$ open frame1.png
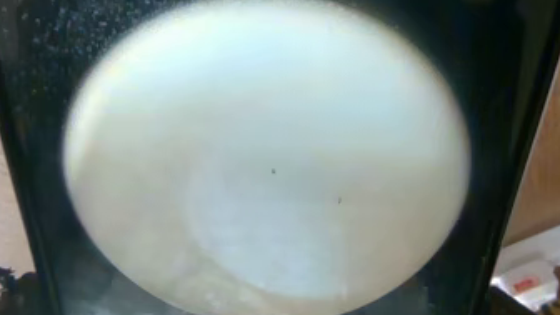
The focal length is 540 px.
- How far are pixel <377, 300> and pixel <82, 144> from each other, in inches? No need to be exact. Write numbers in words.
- Two inches
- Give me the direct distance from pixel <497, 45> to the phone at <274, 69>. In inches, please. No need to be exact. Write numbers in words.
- One inch
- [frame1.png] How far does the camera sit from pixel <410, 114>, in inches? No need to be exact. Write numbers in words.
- Three inches
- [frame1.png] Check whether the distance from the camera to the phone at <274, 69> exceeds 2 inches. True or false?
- True
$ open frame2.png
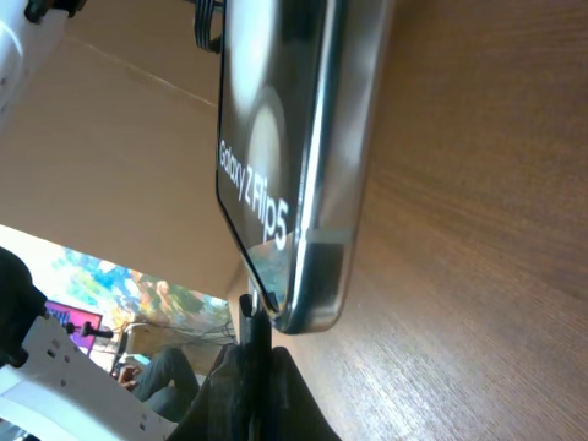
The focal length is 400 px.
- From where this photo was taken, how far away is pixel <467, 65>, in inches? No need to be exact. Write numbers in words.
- Eighteen inches
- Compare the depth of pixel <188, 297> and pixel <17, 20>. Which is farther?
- Pixel <188, 297>
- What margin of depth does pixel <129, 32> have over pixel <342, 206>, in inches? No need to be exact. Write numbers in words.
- Twenty-six inches
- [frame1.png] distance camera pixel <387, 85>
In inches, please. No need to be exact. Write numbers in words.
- Three inches
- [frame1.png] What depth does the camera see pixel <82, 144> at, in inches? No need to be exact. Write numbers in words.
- Three inches
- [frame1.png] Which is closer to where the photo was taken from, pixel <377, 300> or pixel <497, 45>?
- Pixel <497, 45>
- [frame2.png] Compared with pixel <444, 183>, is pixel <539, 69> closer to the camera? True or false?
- True
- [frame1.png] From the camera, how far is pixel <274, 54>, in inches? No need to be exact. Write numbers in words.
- Three inches
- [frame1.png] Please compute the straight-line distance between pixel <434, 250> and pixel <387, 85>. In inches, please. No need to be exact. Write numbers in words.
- One inch
